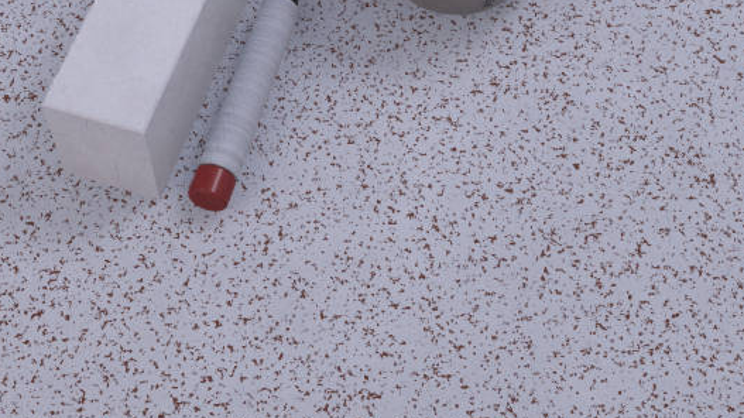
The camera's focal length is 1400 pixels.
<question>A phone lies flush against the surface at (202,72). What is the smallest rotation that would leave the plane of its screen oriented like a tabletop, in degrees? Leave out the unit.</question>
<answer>90</answer>
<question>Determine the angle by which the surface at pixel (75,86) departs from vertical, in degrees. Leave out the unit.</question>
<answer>90</answer>
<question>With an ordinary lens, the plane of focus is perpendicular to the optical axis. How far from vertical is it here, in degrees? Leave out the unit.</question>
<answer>62</answer>
